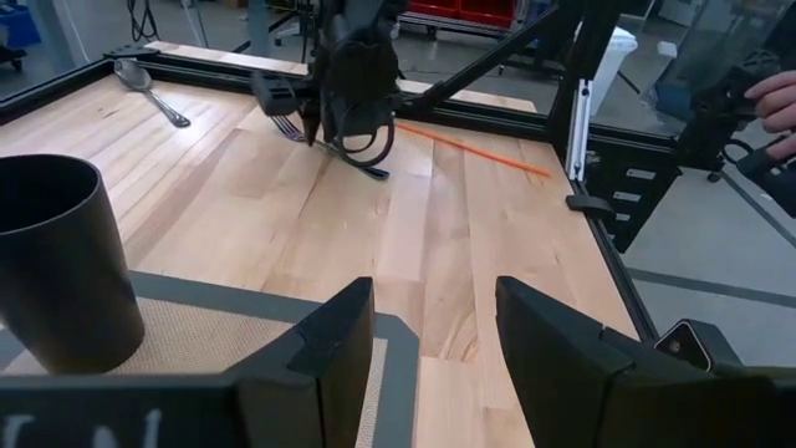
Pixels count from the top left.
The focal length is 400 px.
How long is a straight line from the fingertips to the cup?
Distance from the claw tips to the cup is estimated at 23.8 centimetres.
